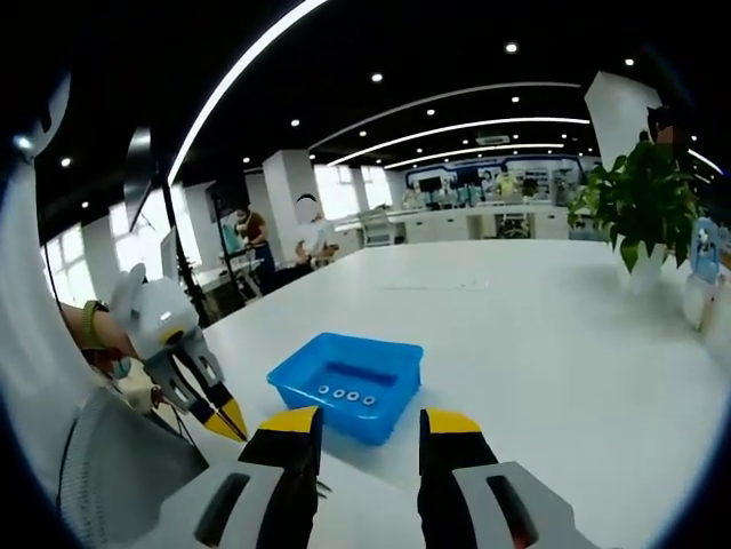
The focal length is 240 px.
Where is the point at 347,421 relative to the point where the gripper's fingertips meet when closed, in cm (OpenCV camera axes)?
(-2.5, 6.5, 9.0)

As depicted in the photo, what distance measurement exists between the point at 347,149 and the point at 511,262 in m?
5.267

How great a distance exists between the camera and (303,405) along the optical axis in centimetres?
26.0

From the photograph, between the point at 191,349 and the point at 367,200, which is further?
the point at 367,200

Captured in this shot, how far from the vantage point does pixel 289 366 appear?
12.08 inches

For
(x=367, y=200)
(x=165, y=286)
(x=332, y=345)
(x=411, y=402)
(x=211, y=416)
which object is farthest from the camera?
(x=367, y=200)

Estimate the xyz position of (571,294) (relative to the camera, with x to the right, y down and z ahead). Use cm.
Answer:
(43.4, 0.1, 38.3)

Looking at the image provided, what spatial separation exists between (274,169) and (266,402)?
4.544 metres

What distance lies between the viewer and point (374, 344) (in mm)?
313

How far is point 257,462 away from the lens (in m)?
0.056

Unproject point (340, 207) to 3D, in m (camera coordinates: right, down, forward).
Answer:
(-0.690, -2.116, 5.621)

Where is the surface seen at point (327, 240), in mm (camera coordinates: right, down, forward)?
(-413, -526, 2318)

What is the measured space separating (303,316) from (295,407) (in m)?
0.332

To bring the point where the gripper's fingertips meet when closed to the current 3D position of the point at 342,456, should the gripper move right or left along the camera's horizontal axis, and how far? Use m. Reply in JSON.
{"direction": "left", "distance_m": 0.032}

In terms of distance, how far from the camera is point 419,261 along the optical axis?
85.3cm

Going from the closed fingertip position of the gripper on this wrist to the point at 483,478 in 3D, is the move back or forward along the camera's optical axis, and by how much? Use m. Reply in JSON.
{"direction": "back", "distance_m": 0.079}

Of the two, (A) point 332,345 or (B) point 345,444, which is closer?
(B) point 345,444

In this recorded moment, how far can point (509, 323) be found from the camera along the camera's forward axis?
364 mm

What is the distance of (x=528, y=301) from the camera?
0.413 m

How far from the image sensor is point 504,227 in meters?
4.424

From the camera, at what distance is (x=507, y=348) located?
30.9cm

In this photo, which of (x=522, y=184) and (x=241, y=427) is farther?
(x=522, y=184)

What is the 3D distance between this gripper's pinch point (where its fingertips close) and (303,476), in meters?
0.075

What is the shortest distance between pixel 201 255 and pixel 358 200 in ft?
13.118

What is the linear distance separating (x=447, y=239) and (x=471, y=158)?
398.1 cm

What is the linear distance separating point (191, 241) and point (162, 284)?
4.667 metres

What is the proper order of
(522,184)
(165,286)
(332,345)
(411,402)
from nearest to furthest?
(165,286), (411,402), (332,345), (522,184)
